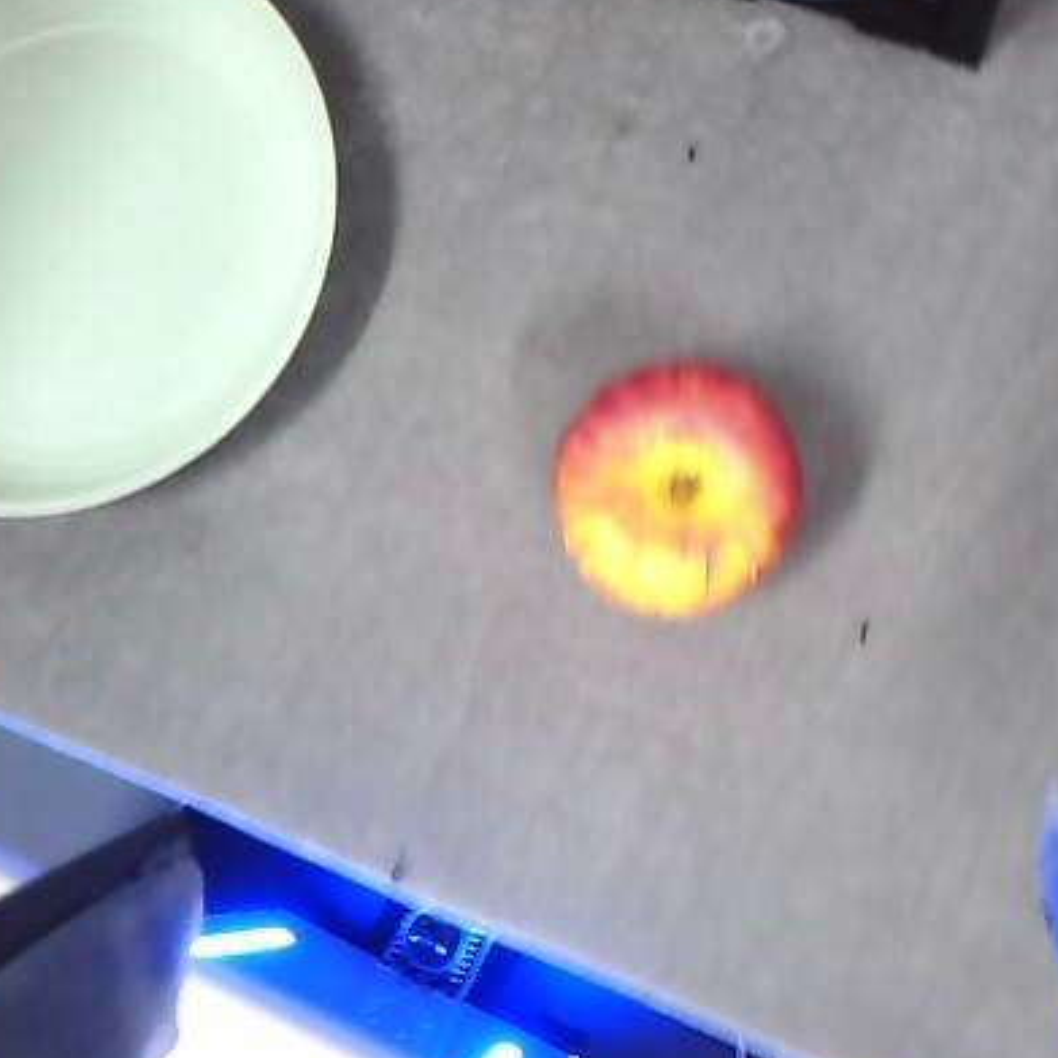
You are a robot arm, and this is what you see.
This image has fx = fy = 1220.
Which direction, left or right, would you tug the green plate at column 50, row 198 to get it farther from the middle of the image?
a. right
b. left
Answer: b
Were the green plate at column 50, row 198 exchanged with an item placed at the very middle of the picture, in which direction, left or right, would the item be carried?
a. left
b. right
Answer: a
